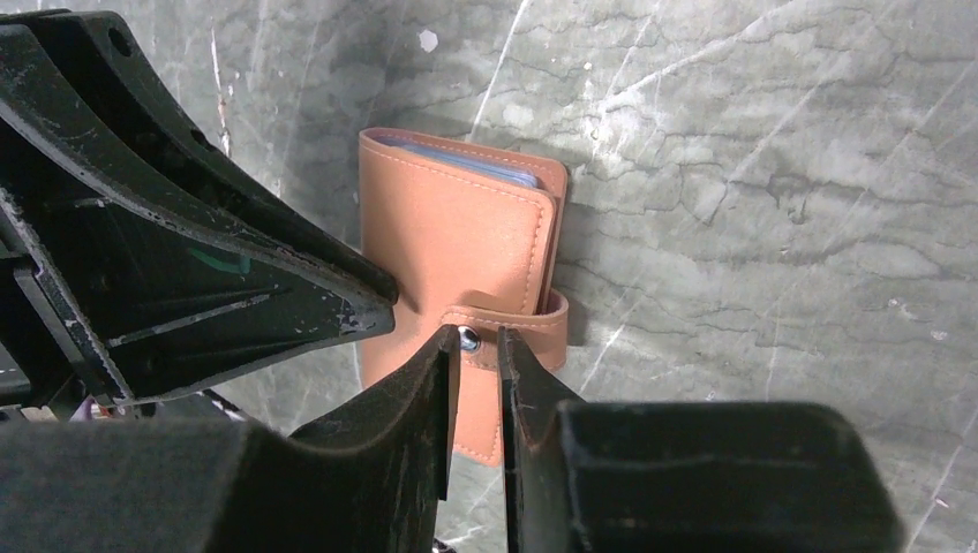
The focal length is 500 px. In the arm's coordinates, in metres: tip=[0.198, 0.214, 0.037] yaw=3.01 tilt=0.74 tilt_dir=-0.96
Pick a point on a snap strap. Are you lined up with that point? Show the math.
Snap strap: pixel (542, 328)
Spot straight below the gripper: (489, 329)
Gap right in the picture ≈ 0.016 m
Gap up in the picture ≈ 0.002 m
Picture right, in the arm's axes = (cos(yaw), sin(yaw)) = (cos(3.01), sin(3.01)) = (-0.991, 0.131)
Picture up, in the arm's axes = (-sin(yaw), cos(yaw)) = (-0.131, -0.991)
Move = gap right * picture right + gap up * picture up = 0.016 * (-0.991, 0.131) + 0.002 * (-0.131, -0.991) = (-0.016, 0.000) m
Target = tip + move = (0.198, 0.214) + (-0.016, 0.000) = (0.182, 0.214) m
Length of the move = sqrt((-0.016)^2 + 0.000^2) = 0.016 m
Lined up (within 0.02 m)? 0.016 < 0.02, so yes
